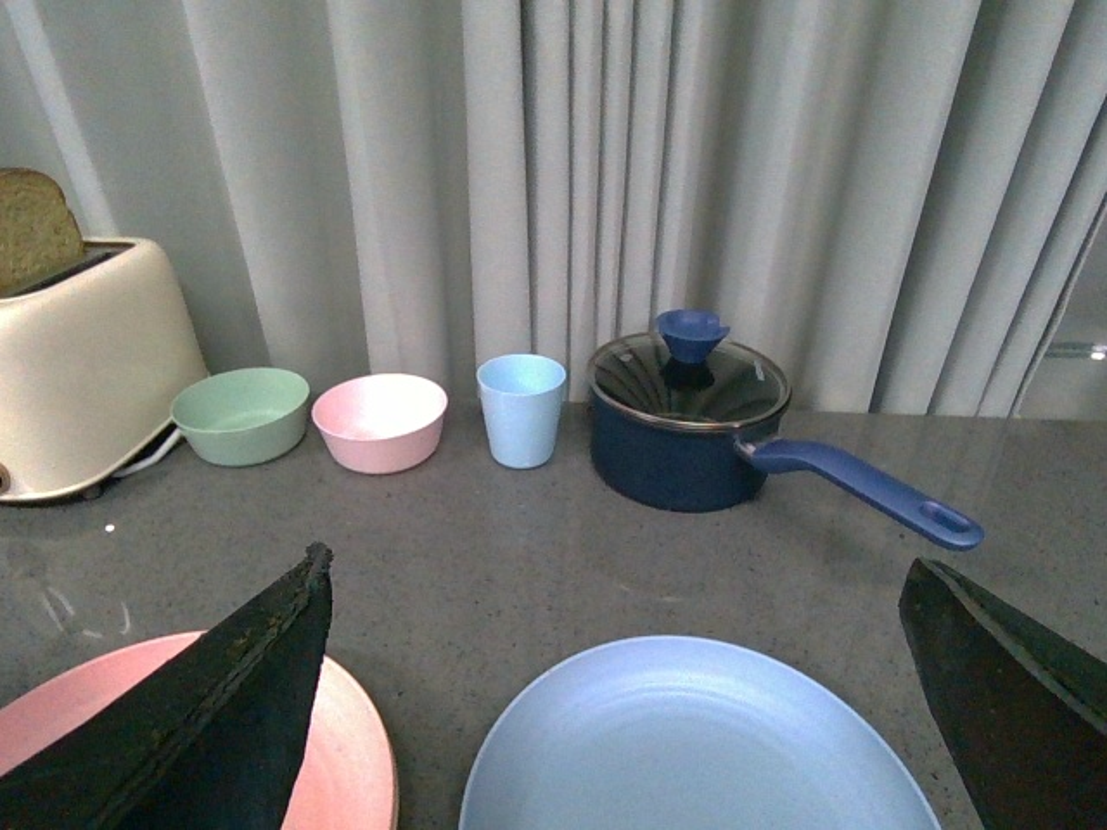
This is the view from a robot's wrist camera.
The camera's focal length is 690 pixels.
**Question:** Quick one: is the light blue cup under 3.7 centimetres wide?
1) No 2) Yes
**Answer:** 1

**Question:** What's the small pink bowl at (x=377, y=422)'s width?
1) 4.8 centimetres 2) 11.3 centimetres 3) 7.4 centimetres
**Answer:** 2

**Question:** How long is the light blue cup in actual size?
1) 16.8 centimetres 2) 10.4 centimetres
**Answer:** 2

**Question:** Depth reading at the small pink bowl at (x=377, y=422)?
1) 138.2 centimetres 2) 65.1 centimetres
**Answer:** 2

